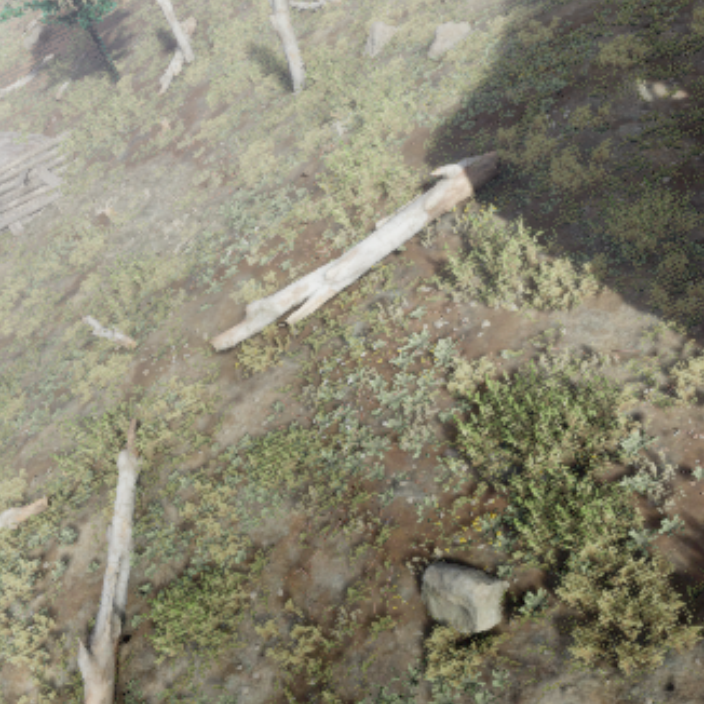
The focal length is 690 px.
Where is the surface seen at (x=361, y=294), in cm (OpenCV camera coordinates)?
(11, -85, 1185)

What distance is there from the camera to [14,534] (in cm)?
1085

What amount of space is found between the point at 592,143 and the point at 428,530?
23.1 ft

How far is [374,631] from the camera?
26.0 feet

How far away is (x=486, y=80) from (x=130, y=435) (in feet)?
29.3

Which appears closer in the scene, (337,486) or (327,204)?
(337,486)

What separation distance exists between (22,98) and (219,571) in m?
27.1

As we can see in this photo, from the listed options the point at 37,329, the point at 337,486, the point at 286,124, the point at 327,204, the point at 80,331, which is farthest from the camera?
the point at 286,124

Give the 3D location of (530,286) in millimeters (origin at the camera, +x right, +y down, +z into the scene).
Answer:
(2567, -863, 10776)

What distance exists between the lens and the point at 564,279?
34.1ft

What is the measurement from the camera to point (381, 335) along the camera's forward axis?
11129 millimetres

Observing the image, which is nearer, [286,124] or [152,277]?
[152,277]

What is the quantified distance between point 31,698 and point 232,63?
18273mm

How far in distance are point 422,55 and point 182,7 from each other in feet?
46.8

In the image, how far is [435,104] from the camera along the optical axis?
1398cm

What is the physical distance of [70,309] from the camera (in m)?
16.5

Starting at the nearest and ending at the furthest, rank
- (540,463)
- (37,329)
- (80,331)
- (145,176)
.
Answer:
(540,463), (80,331), (37,329), (145,176)

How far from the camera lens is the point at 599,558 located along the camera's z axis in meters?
7.40

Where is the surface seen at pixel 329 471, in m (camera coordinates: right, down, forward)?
(-0.34, 1.74, 9.64)

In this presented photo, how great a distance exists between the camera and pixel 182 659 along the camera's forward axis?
334 inches

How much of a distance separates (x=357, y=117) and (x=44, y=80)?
66.6ft

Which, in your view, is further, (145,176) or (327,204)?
(145,176)

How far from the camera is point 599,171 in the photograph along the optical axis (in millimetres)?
11276
